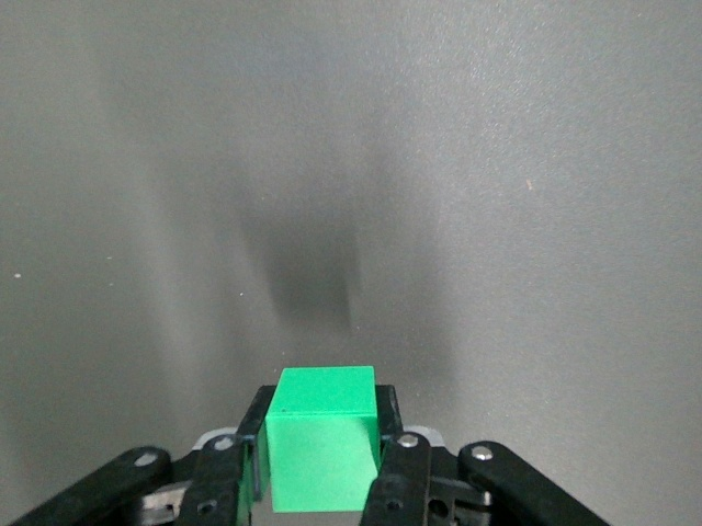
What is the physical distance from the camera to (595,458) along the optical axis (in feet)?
0.680

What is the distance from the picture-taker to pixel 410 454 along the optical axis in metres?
0.111

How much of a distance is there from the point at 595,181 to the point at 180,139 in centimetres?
18.8

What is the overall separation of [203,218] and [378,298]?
0.306 feet

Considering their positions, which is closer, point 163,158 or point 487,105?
point 487,105

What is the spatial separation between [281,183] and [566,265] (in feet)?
0.445

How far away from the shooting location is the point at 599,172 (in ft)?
0.596

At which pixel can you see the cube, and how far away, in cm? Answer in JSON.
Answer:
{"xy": [321, 450], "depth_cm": 13.0}

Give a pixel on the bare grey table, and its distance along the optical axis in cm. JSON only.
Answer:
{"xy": [494, 197], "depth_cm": 18.9}

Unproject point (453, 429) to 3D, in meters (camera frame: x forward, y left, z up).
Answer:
(0.213, -0.050, -0.081)

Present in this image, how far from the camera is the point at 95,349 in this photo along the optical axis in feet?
0.743

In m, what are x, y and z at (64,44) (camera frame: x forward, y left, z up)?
(0.197, 0.135, 0.104)

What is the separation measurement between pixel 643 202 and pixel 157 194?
0.222 meters

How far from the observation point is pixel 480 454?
4.26 inches

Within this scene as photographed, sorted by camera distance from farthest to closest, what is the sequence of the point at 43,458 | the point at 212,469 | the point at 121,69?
the point at 43,458 → the point at 121,69 → the point at 212,469

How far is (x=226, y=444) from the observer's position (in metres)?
0.117

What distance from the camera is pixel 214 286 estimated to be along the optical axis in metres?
0.212

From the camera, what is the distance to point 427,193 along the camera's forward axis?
192mm
